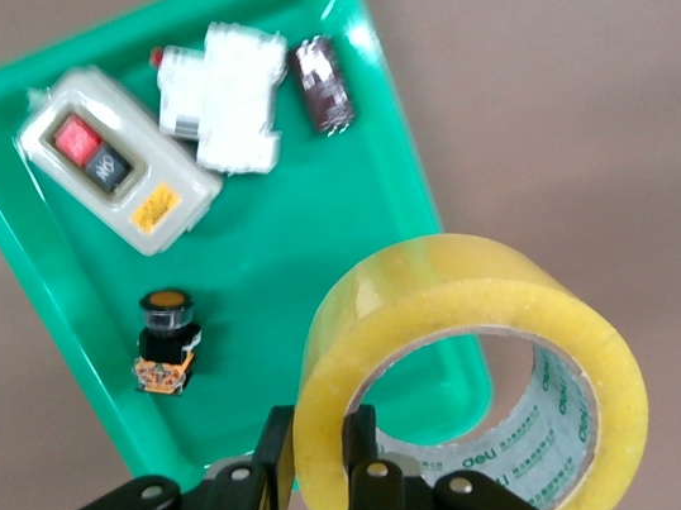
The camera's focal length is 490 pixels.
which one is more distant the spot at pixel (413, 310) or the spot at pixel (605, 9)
the spot at pixel (605, 9)

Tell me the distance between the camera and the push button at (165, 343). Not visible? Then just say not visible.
about 32.8 centimeters

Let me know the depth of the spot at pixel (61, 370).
about 36.7 centimeters

